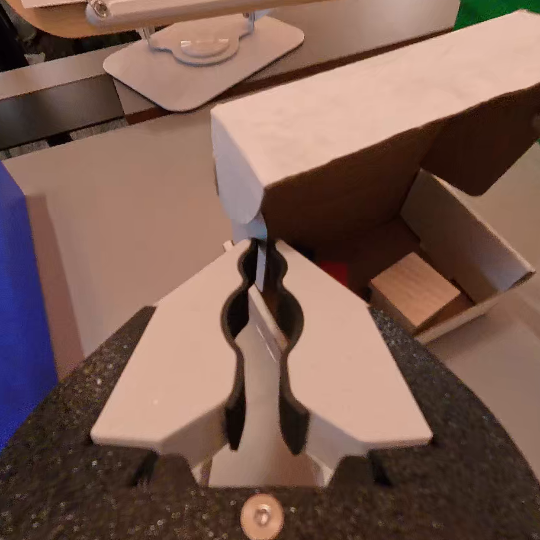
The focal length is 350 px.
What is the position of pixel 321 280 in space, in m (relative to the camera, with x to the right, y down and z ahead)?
(0.016, 0.003, 0.108)

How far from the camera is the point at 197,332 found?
8.7 cm

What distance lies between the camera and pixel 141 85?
41.4cm

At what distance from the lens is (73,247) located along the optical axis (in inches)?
11.51

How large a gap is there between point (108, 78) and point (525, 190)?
46.8 centimetres

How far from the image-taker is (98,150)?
35.8cm

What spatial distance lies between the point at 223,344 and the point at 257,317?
6.02 inches

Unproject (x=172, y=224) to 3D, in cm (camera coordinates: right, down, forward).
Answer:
(-8.5, -3.9, 30.4)

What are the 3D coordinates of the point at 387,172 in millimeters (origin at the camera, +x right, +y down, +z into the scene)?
(71, -59, 215)

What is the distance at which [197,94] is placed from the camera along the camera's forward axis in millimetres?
400

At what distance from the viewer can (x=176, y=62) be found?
1.438 feet

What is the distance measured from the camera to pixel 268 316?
0.675 feet

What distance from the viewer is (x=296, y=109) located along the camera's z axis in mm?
121

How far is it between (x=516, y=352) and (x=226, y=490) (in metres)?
0.25

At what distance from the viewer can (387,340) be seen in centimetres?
8.6
